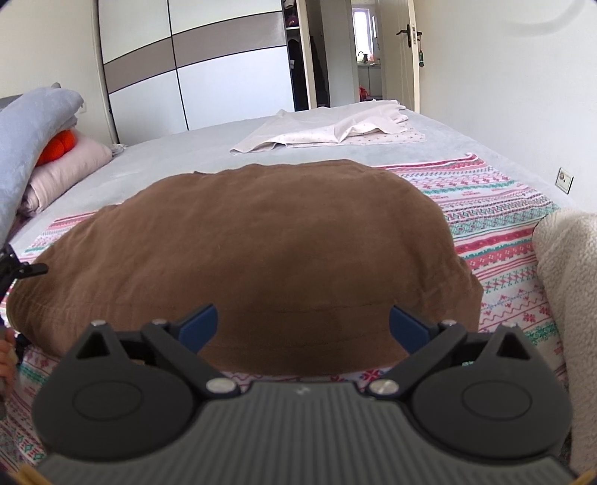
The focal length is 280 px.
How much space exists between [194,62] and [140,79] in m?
0.497

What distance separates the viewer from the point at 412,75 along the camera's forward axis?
1604 millimetres

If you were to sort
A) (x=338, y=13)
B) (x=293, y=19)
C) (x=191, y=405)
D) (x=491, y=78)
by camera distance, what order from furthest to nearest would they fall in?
(x=338, y=13) > (x=293, y=19) > (x=491, y=78) > (x=191, y=405)

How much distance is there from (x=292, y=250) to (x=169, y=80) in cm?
222.3

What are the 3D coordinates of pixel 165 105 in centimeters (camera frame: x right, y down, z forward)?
(-109.7, -111.7, 183.5)

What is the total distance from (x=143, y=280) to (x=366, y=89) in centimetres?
445.6

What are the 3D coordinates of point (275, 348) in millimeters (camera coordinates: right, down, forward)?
(-19, 75, 188)

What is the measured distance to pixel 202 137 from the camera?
3.470 feet

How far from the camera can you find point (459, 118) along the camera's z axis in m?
1.398

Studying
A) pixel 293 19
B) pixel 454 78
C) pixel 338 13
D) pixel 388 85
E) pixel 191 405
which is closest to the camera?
pixel 191 405

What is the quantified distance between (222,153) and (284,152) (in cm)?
20.9

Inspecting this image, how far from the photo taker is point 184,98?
182.2cm

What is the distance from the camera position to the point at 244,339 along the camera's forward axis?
7.53 inches

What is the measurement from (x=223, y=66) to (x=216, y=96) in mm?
240

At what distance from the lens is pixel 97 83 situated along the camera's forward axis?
1.540 m

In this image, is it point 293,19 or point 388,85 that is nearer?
point 293,19

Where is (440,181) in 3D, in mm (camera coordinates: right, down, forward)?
(248, -111, 446)

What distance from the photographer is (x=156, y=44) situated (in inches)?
60.39

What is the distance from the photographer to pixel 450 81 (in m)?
1.336

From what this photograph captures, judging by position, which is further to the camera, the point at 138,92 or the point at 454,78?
the point at 138,92

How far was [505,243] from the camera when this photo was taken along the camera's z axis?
0.913 ft

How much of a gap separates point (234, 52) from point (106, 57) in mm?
1196

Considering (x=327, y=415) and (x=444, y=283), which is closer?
(x=327, y=415)
